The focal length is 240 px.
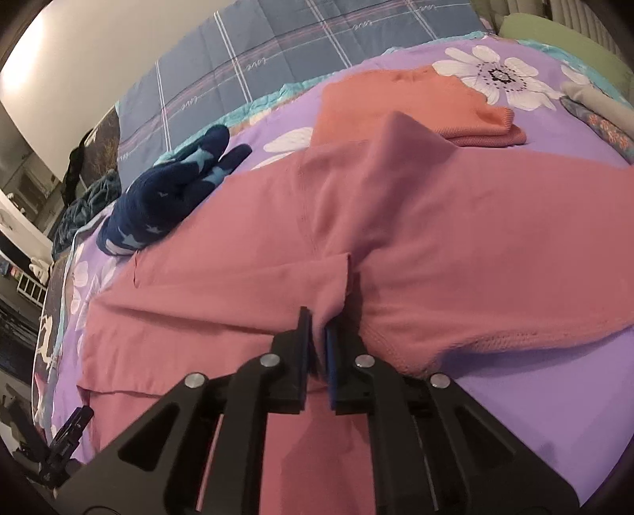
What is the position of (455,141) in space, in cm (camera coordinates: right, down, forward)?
(10.2, -8.2, 14.6)

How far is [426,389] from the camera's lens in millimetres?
64

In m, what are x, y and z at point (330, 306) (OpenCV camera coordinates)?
(0.006, 0.024, 0.105)

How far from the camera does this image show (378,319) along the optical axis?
0.332ft

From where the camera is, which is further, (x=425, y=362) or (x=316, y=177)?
(x=316, y=177)

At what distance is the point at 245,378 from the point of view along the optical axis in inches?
2.66

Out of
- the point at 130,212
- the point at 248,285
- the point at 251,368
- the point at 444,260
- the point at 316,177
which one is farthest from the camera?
the point at 130,212

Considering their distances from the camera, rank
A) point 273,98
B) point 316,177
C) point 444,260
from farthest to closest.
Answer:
point 273,98, point 316,177, point 444,260

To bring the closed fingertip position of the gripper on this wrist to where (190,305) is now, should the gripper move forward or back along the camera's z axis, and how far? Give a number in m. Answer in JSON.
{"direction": "forward", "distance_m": 0.029}

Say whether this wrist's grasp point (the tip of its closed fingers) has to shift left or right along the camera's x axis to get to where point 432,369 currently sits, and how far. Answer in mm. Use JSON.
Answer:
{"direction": "right", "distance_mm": 45}

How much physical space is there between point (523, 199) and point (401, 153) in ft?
0.251

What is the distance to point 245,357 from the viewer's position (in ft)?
0.420

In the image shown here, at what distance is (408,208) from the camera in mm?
121

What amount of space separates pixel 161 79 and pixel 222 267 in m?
0.946

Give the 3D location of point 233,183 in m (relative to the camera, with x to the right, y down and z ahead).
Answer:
(-0.086, -0.070, 0.231)

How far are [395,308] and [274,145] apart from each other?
24.6cm

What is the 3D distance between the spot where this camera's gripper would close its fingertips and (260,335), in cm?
3.5

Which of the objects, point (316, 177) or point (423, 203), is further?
point (316, 177)

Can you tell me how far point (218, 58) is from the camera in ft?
1.847

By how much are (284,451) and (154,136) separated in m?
0.933

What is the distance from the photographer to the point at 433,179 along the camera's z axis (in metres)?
0.124

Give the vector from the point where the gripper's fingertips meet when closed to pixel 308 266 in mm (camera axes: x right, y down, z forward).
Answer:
(-6, -29, 1)

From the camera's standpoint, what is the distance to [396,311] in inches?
3.97

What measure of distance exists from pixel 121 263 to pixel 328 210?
43.5 centimetres

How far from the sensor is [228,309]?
0.456 feet

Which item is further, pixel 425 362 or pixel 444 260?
pixel 444 260

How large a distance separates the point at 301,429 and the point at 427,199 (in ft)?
0.441
